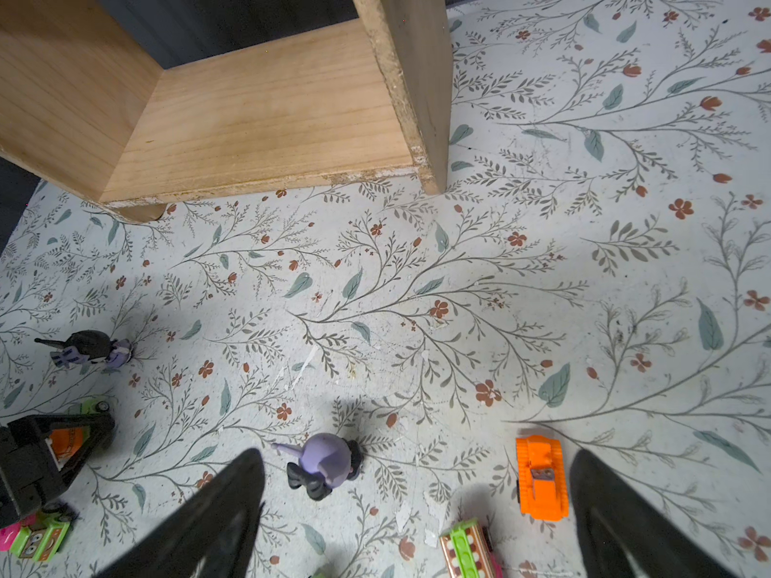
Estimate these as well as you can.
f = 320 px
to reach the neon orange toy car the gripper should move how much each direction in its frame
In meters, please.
right by 0.075 m, then down by 0.103 m, then forward by 0.057 m
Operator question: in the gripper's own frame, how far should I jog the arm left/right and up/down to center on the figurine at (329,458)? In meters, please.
left by 0.057 m, then down by 0.110 m
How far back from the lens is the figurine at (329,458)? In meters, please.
0.217 m
